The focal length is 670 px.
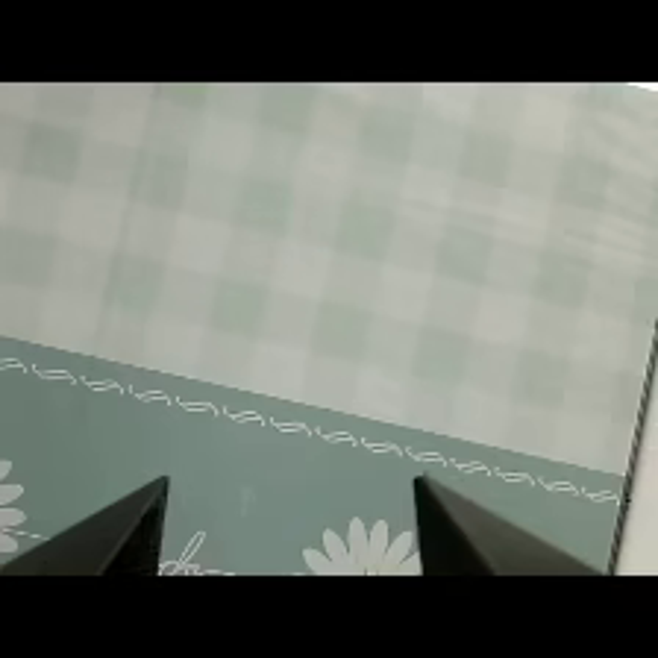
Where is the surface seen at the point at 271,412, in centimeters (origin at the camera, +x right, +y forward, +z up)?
(-1.0, 50.7, -3.5)

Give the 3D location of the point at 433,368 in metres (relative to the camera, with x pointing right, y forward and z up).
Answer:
(0.114, 0.520, -0.002)

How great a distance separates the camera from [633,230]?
1.775 ft

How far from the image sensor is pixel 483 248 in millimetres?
529

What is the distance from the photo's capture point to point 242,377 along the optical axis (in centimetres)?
50.7

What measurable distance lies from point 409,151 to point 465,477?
257 mm

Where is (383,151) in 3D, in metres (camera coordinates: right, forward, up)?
(0.076, 0.524, 0.168)

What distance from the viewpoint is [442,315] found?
1.716 ft

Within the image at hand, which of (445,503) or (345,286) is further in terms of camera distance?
(345,286)

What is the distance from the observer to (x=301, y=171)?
0.518 m

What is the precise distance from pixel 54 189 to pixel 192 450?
0.719 ft

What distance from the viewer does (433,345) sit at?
1.709 ft

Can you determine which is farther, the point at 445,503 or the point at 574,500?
the point at 574,500

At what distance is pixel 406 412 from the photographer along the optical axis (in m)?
0.516

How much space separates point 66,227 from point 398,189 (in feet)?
0.833

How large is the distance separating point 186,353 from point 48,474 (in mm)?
132

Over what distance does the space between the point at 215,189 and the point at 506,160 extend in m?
0.230

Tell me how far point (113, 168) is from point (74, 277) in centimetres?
8.7

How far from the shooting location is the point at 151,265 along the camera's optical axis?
19.92 inches

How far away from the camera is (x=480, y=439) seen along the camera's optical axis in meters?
0.521
